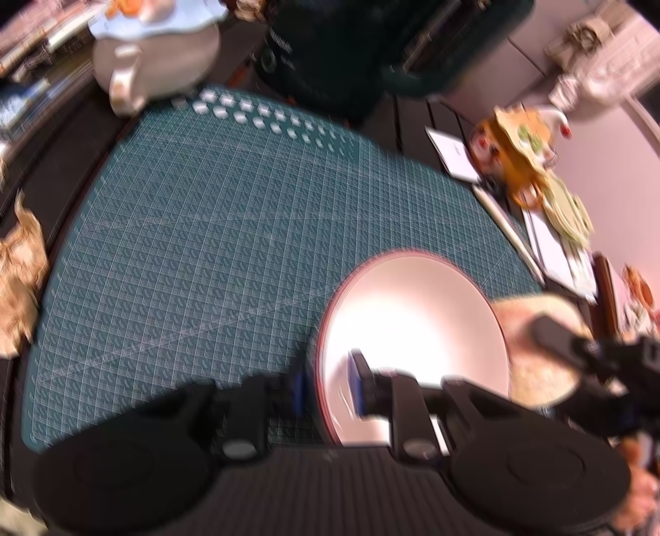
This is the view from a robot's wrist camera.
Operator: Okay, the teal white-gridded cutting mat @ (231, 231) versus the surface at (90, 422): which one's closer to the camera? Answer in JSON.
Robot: {"answer": "surface at (90, 422)"}
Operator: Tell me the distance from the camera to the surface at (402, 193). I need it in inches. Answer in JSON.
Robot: {"answer_in": 10}
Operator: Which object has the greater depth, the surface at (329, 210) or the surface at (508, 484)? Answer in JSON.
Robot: {"answer": "surface at (329, 210)"}
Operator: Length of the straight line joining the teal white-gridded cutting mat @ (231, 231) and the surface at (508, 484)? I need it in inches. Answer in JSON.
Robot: {"answer_in": 7}
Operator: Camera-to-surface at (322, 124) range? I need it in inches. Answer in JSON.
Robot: {"answer_in": 10}
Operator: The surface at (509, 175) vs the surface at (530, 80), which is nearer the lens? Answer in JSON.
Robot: {"answer": "surface at (509, 175)"}
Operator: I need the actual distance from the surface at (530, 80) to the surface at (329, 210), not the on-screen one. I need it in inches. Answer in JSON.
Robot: {"answer_in": 71}
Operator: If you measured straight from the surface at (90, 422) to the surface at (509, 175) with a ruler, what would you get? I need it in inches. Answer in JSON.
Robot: {"answer_in": 18}
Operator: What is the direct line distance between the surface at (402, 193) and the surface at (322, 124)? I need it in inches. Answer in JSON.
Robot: {"answer_in": 4}
